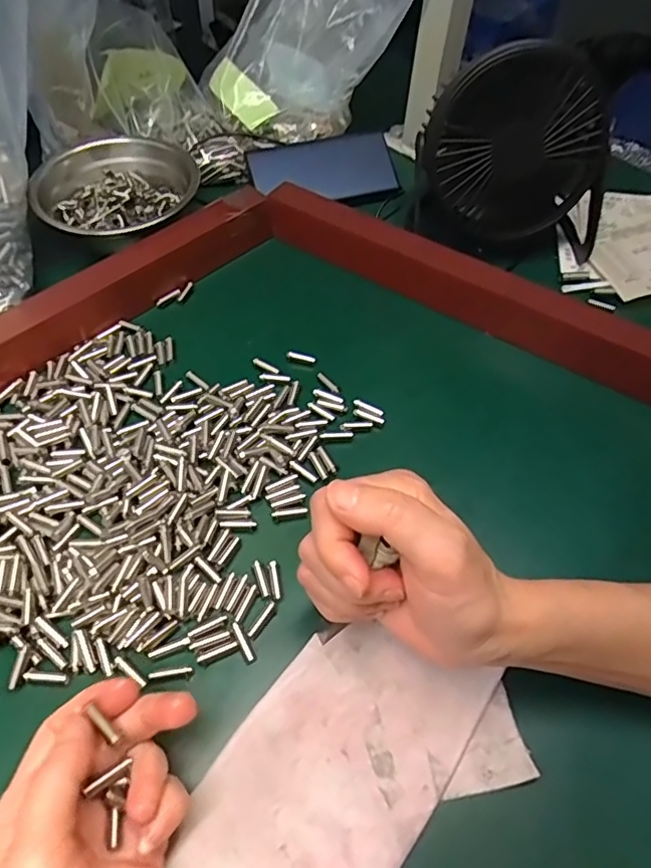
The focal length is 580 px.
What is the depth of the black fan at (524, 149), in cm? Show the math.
Edge pixels: (517, 40), (515, 242)
Real size: about 15.1 cm
Size in the image = sqrt((517 - 515)^2 + (242 - 40)^2) = 202 px
Depth = focal length * real size / size in the image = 580 * 15.1 / 202 = 43.4 cm
